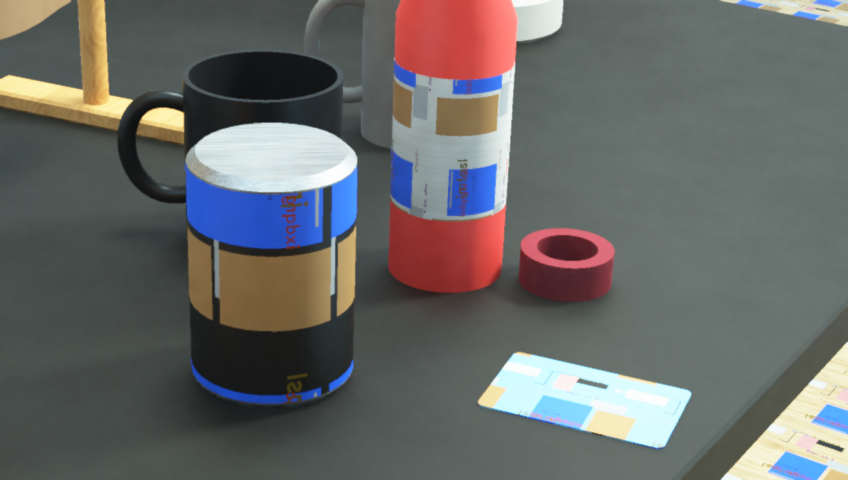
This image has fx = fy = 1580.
The image puts the card near <587, 400> at a depth of 713 millimeters.
The nearer to the camera, of the can near <271, 263> and pixel <818, 180>, is the can near <271, 263>.
The camera is separated from pixel <268, 154> by 677 millimeters.
From the viewpoint of this photo, pixel <189, 130> is 814 millimeters away.
The distance of pixel <258, 212> from the can near <271, 263> is about 24 millimeters.
